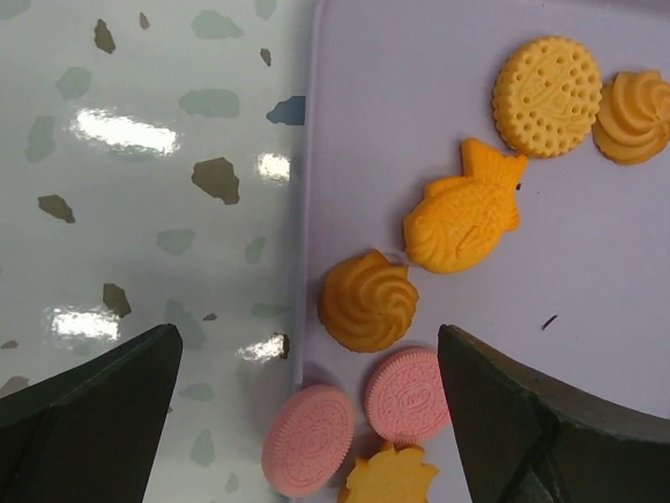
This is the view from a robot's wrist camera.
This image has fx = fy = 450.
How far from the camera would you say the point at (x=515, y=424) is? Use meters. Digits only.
0.088
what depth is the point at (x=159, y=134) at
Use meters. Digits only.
0.160
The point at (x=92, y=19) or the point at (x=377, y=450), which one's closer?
point at (x=92, y=19)
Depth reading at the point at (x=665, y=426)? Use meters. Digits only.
0.070
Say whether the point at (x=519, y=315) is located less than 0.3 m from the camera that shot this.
yes
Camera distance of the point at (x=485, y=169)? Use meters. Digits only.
0.182
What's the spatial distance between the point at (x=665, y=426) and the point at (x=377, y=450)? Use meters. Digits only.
0.148
